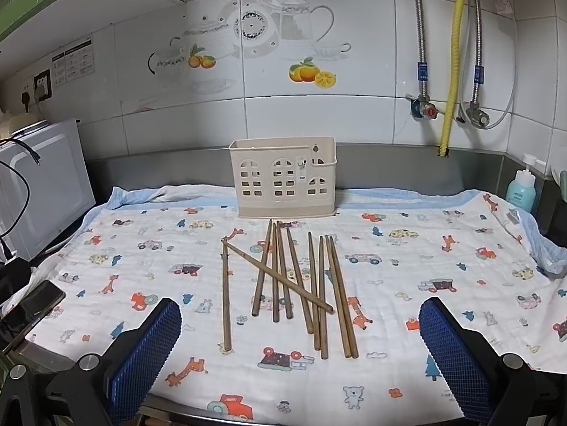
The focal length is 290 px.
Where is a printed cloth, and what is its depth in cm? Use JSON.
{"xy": [441, 266], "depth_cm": 41.0}
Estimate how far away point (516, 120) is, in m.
0.54
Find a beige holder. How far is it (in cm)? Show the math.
Location: (283, 182)
Edges: (234, 180), (335, 176)
Size in pixels = √((335 − 234)² + (180 − 176)²) = 101 px
True size ≈ 18.7 cm
Depth = focal length × true size ÷ size in pixels = 290 × 18.7 ÷ 101 = 53.7 cm
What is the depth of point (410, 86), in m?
0.56
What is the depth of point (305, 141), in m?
0.56
